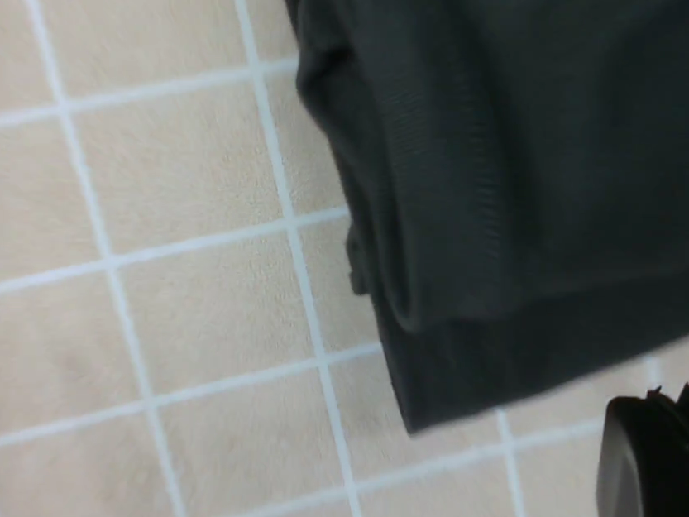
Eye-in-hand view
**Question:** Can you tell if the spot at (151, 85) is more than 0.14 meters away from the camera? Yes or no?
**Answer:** yes

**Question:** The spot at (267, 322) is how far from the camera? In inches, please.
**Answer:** 8.2

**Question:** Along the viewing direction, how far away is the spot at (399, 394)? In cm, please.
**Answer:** 20.0

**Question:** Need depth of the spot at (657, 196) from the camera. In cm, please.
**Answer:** 16.4

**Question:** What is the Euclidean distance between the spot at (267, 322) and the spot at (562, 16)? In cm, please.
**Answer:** 10.9

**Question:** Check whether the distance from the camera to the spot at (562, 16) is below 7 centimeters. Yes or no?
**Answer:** no

